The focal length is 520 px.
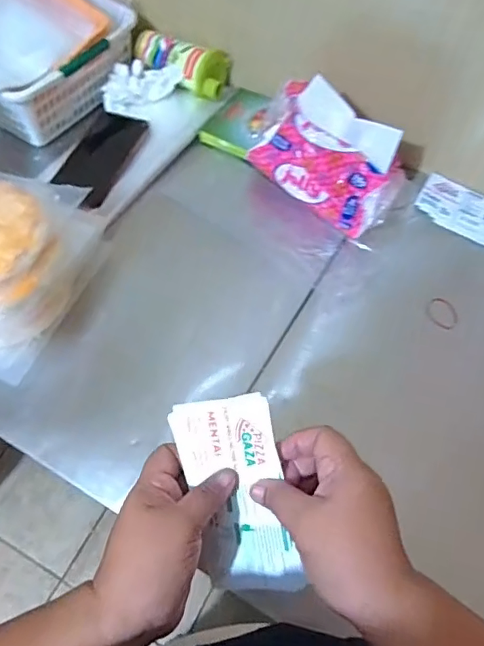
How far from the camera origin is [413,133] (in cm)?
69.7

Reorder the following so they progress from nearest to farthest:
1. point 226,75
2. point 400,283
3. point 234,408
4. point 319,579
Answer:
point 319,579
point 234,408
point 400,283
point 226,75

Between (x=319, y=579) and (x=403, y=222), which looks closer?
(x=319, y=579)

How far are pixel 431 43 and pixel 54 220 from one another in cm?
48.8

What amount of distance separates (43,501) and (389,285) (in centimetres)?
95.7

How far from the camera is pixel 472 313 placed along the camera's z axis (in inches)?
24.19

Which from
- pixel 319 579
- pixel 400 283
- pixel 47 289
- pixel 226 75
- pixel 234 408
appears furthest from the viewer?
pixel 226 75

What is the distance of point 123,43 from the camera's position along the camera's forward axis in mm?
762

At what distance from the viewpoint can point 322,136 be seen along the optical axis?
624 mm

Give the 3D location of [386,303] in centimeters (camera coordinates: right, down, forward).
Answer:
(17.7, -2.4, 63.5)

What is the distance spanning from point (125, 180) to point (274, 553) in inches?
20.02

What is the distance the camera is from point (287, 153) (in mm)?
646

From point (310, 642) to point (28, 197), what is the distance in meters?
0.50

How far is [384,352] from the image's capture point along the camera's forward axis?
2.033ft

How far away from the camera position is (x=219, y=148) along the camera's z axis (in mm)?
743

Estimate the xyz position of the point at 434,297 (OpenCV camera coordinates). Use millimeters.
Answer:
(235, -31, 632)

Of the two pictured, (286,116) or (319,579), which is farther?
(286,116)

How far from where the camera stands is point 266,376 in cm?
57.9

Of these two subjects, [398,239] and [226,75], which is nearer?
[398,239]

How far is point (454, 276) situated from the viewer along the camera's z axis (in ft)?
2.11

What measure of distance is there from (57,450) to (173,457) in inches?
8.54

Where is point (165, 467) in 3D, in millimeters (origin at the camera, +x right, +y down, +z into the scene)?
(-55, 102, 367)

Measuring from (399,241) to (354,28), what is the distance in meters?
0.28
